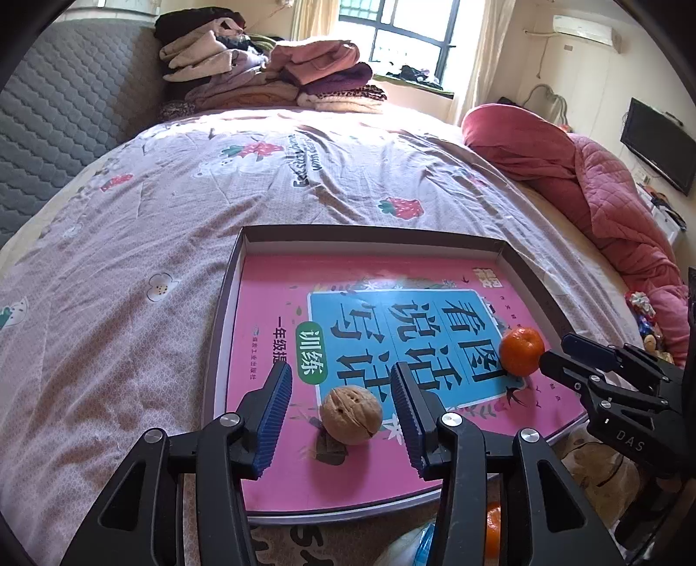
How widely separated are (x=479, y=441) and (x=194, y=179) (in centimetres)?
43.5

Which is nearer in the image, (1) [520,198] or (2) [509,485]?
(2) [509,485]

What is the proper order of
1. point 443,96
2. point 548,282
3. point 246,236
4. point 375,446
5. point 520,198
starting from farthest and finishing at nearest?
point 443,96 > point 520,198 > point 548,282 > point 246,236 > point 375,446

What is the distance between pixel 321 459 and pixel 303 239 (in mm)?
189

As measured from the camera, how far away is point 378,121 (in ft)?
2.41

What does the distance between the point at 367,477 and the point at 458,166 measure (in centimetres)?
60.4

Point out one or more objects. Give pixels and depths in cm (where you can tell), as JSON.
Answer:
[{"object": "walnut", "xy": [350, 413], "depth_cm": 13.1}, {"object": "pink book", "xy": [279, 456]}, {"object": "red quilt", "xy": [587, 175]}, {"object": "shallow dark-rimmed tray", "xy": [373, 233], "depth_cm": 26.0}, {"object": "floral bedspread", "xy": [131, 349], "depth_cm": 15.2}, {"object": "orange", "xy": [520, 351], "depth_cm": 17.4}]

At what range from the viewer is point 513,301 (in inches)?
9.87

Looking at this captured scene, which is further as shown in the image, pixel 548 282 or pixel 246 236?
pixel 548 282

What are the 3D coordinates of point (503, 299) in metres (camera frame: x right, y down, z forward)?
(0.171, 0.001, 0.252)

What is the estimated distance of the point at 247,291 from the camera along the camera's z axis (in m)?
0.21

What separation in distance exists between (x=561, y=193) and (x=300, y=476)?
881 millimetres

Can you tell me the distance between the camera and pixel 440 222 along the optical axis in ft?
1.15

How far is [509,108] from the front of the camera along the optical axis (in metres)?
0.56

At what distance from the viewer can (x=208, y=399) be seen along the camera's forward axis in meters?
0.12

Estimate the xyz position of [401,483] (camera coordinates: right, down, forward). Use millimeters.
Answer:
(33, 107, 127)

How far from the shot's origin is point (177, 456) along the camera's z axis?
60 mm

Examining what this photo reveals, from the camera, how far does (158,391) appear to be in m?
0.14
